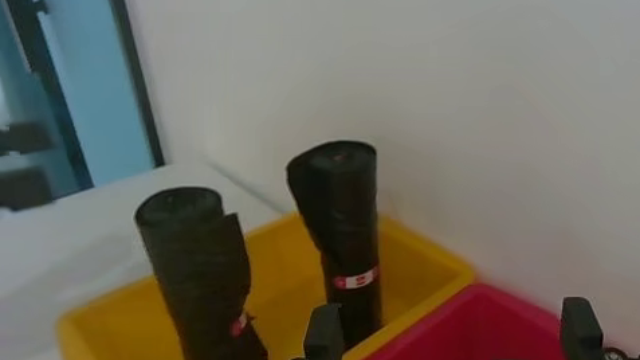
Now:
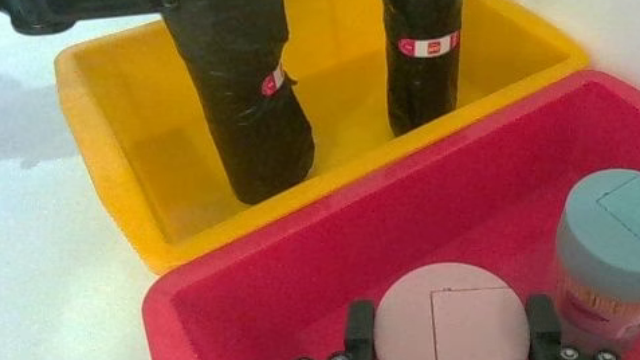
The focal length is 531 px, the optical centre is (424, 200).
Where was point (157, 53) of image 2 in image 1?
[136, 304]
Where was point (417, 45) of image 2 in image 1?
[348, 280]
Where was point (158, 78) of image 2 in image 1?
[135, 324]
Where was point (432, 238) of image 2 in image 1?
out of view
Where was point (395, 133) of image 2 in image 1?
hidden
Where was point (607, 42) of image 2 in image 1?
[486, 260]
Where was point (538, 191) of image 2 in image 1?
out of view
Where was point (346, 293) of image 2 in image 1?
out of view
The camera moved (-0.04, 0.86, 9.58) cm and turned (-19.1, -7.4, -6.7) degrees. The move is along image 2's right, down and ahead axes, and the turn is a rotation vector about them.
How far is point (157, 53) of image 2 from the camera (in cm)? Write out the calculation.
Same point in image 1: (136, 304)
Lens distortion: small
Without the rotation = (136, 304) rotated by (19.1, 7.4, 6.7) degrees = (220, 96)
Parallax in x = 220 − 157 = 63 px
Pixels from centre = 220 − 424 = -204 px
Depth = (focal length × move right − pixels from centre × move ahead) ÷ parallax = (531 × (-0.04) − (-204) × 9.58) ÷ 63 = (-21.24 − (-1954.32)) ÷ 63 = 1933.08 ÷ 63 = 30.7 cm
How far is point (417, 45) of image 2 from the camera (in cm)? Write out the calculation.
Same point in image 1: (348, 280)
Lens distortion: small
Without the rotation = (348, 280) rotated by (19.1, 7.4, 6.7) degrees = (419, 96)
Parallax in y = 96 − 45 = 51 px
Pixels from centre = 96 − 200 = -104 px
Depth = (focal length × move down − pixels from centre × move ahead) ÷ parallax = (531 × 0.86 − (-104) × 9.58) ÷ 51 = (456.66 − (-996.32)) ÷ 51 = 1452.98 ÷ 51 = 28.5 cm
